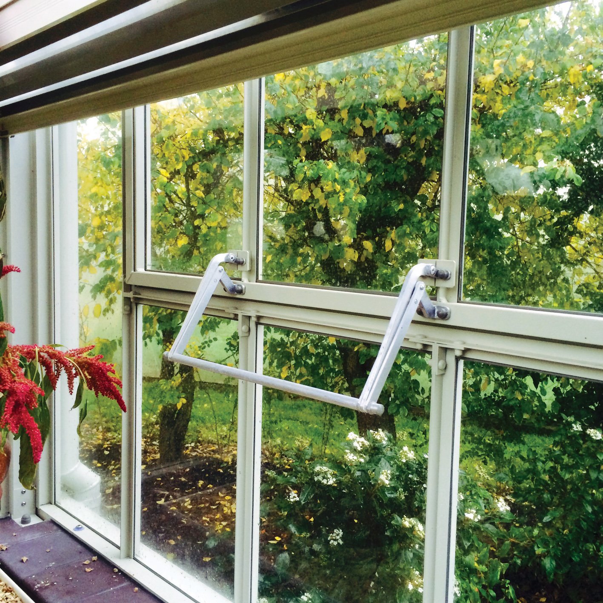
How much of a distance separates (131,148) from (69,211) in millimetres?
678

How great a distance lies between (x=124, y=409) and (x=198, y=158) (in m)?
0.91

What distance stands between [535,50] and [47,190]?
225 cm

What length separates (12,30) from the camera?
1917 mm

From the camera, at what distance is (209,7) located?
1.42m

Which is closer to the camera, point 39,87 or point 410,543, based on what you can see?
point 410,543

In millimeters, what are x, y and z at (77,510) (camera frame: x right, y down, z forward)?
(-1028, 960, 2789)

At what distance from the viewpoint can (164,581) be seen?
7.27ft

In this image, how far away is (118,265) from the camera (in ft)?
8.09

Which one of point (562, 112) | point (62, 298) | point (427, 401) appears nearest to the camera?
point (562, 112)

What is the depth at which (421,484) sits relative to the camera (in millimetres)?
1510

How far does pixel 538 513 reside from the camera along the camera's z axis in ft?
4.22

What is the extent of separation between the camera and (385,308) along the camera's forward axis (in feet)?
4.85

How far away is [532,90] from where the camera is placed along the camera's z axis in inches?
49.5

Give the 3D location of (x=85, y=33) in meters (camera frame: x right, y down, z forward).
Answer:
(-0.63, -0.78, 1.77)

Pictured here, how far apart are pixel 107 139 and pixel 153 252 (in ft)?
1.80

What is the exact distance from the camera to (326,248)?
1.69m

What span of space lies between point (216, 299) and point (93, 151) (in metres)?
1.04

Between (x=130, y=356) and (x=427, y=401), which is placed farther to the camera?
(x=130, y=356)

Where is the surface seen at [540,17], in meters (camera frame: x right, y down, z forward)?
(0.48, -0.58, 1.24)

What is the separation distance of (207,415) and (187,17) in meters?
1.25

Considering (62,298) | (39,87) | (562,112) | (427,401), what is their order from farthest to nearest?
(62,298) > (39,87) > (427,401) > (562,112)
